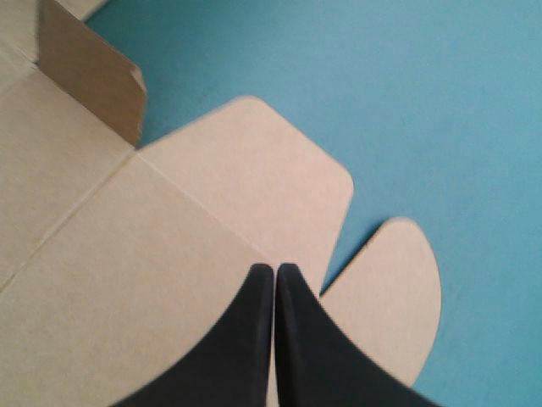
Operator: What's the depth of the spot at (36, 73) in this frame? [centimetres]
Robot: Depth: 31.6 cm.
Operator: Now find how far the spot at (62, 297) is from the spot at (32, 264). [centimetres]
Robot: Around 3.0 cm.
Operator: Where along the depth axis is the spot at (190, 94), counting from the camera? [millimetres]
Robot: Roughly 340 mm from the viewpoint.
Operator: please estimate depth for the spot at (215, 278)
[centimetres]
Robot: Around 31.9 cm.
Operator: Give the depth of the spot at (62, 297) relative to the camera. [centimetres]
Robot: It's roughly 29.4 cm from the lens.
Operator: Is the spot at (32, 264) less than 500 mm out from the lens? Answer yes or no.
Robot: yes
